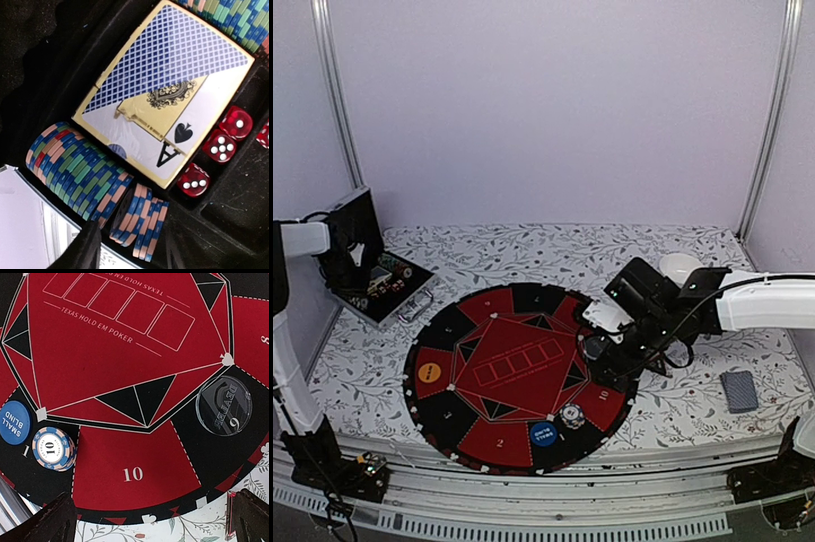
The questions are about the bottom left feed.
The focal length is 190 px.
Q: Which way and how far, horizontally and vertically, to line the fingers up with the blue small-blind button at x=15, y=422?
[A] 147 mm to the right, 0 mm up
[B] 147 mm to the left, 0 mm up
A: B
Q: How far away along the pointing direction is the blue small-blind button at x=15, y=422 from the gripper fingertips?
[A] 55 mm
[B] 83 mm
[C] 37 mm
[D] 24 mm
A: B
